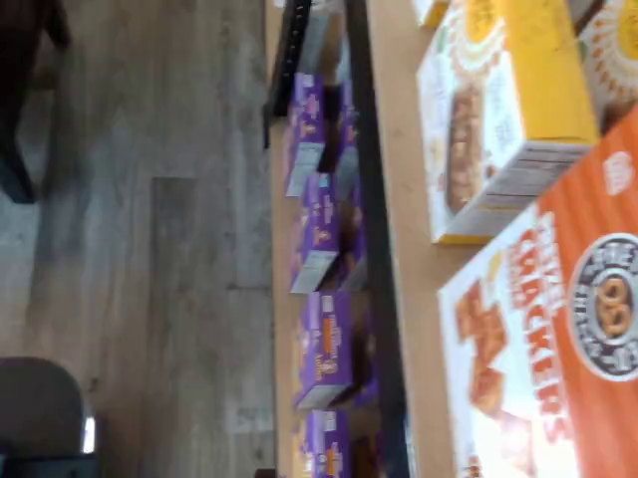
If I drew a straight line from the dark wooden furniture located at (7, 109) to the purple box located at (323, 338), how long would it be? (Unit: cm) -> 67.1cm
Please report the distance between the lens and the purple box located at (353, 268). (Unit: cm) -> 100.9cm
